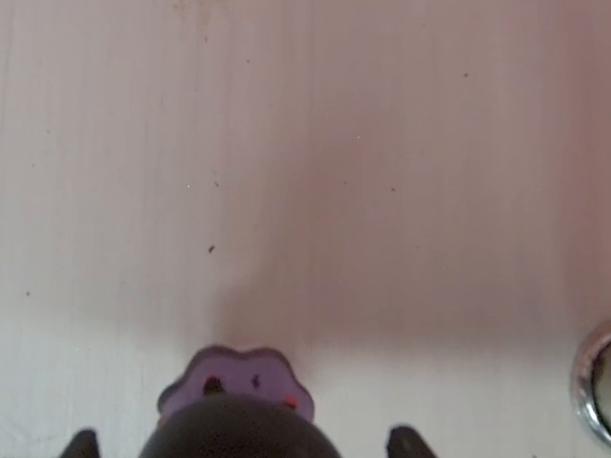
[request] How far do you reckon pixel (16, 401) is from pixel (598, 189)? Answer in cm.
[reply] roughly 15.6 cm
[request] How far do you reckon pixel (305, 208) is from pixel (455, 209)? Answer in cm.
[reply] roughly 3.9 cm
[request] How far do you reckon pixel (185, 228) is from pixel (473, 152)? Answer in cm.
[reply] roughly 7.8 cm
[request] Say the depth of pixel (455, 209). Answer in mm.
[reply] It's 155 mm away.
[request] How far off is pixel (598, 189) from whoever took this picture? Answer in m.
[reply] Depth: 0.159 m.
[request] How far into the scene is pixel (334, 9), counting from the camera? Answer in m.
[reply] That's 0.150 m.
